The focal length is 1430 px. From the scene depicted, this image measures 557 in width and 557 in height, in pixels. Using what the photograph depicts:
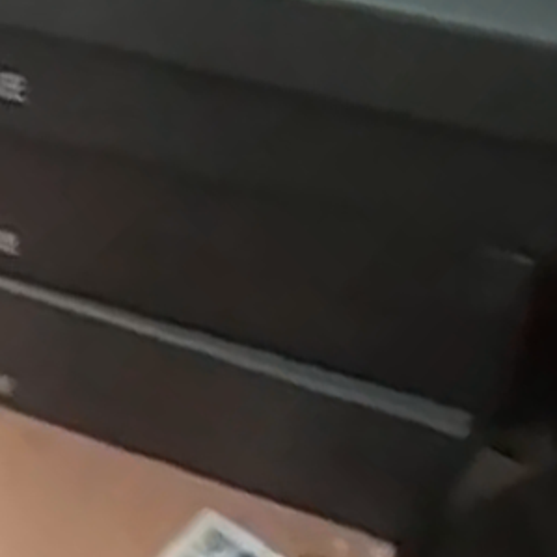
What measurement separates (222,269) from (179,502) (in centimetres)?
13.1

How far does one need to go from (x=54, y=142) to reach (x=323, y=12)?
5.52 inches

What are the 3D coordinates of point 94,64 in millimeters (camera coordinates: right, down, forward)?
(-65, -76, 504)

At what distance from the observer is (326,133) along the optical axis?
507 mm

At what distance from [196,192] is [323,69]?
0.094 metres

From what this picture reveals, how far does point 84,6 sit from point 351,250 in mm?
141

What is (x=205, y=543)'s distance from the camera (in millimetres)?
647

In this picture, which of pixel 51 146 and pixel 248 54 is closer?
pixel 248 54

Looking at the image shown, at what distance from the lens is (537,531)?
104.2cm

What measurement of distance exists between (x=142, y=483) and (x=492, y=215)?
23.3 cm

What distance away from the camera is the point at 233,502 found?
66.1 cm

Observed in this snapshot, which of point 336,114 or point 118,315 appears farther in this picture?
point 118,315

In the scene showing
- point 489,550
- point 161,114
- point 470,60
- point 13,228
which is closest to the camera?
point 470,60

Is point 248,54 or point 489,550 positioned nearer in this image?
point 248,54

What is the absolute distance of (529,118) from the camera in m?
0.477

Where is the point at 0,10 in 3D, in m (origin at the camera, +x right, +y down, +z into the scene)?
(-0.097, -0.094, 0.493)

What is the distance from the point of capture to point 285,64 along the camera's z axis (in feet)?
1.580

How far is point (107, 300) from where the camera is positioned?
613mm

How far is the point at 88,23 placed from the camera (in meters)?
0.488

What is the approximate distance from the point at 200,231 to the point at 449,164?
11.5 cm

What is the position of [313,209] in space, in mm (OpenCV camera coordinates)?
(13, -26, 539)

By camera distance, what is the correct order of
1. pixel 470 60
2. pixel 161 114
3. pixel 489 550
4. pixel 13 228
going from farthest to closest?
1. pixel 489 550
2. pixel 13 228
3. pixel 161 114
4. pixel 470 60

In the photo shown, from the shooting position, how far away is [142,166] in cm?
54.8
